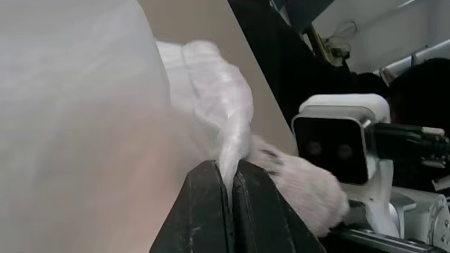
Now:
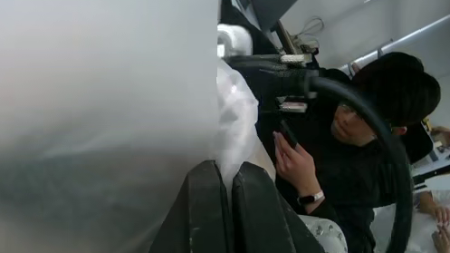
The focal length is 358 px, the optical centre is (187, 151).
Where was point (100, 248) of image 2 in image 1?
hidden
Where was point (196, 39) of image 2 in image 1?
moved
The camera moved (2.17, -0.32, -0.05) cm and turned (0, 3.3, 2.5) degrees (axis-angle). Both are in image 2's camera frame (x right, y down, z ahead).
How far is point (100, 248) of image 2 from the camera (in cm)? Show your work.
In image 1: hidden, so can't triangulate
Depth ≈ 9.6 cm
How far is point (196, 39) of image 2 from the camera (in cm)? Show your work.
In image 1: it moved, so can't triangulate
Depth ≈ 7.6 cm
